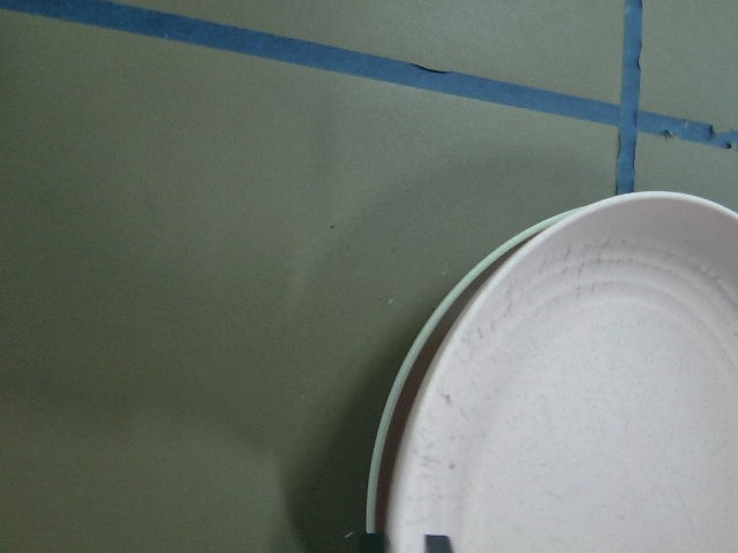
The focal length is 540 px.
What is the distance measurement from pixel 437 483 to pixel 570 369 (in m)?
0.071

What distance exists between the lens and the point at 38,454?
0.186 meters

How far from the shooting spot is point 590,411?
20.8 centimetres

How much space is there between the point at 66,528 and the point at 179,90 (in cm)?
16.3

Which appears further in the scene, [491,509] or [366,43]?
[366,43]

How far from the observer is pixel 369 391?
21.4 cm

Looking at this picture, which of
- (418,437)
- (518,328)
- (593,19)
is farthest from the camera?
(593,19)

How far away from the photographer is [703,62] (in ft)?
0.850

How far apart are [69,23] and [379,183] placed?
0.418 feet

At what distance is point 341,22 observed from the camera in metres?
0.217

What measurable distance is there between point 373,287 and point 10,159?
0.138 meters

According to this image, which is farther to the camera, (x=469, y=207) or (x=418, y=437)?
(x=469, y=207)

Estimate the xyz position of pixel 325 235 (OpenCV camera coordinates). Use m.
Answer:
(-0.017, -0.017, 0.212)

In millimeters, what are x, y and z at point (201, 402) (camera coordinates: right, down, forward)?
(-62, 46, 199)

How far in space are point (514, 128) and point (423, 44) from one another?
0.053 metres

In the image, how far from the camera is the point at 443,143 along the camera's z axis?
0.225 m

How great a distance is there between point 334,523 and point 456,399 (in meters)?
0.075

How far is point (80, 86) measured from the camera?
193 millimetres

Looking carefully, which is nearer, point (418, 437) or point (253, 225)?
point (418, 437)

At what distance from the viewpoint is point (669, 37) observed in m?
0.254

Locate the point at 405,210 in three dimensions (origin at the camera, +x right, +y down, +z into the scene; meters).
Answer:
(0.015, -0.028, 0.220)

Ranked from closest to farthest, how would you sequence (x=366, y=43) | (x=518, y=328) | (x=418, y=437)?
(x=418, y=437) → (x=518, y=328) → (x=366, y=43)

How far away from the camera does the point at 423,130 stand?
0.732 ft
